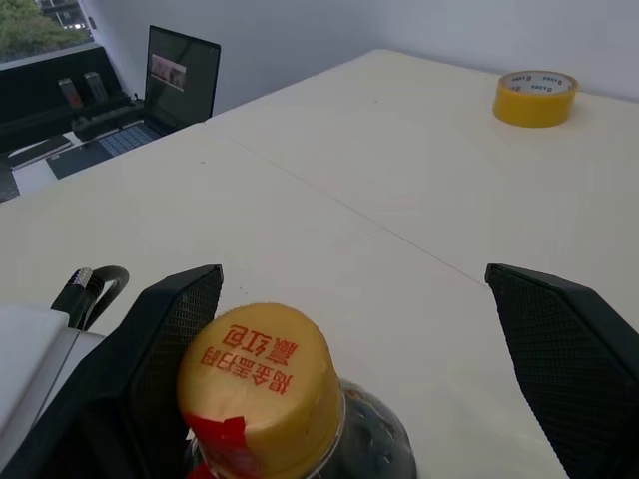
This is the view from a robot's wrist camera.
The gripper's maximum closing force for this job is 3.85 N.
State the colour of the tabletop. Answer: The tabletop is off-white.
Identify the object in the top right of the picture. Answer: It is a roll of tape.
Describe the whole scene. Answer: A pale table fills most of the view, with a bottle between two dark gripper fingers in the foreground. A roll of tape sits near the far edge, and an open laptop is at the upper left. Part of a window with greenery outside shows in the top left corner.
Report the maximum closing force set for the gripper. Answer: The maximum closing force is 3.85 N.
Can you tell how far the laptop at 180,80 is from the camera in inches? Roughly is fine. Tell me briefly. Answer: Somewhere near 34 inches.
